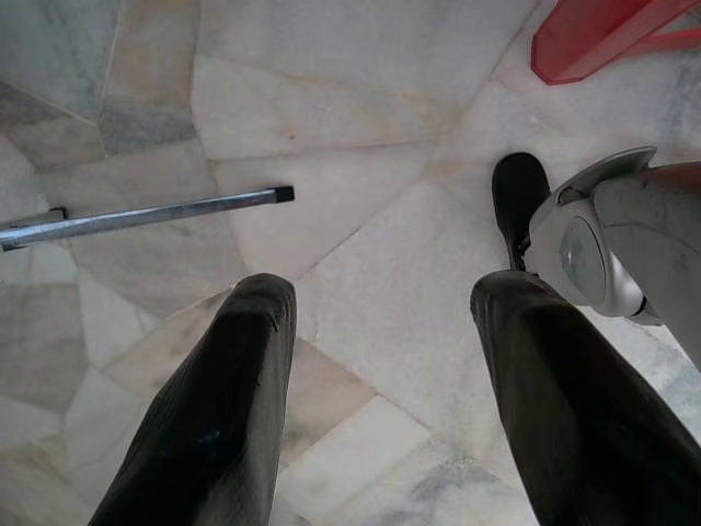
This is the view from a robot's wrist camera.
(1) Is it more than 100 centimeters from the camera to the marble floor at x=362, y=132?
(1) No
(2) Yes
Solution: (1)
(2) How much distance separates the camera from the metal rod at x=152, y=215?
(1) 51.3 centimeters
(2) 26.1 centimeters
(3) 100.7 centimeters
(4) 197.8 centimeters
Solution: (1)
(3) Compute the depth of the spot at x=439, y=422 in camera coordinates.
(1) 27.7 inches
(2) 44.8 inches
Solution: (1)
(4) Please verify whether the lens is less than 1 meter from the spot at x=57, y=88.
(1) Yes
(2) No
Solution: (1)
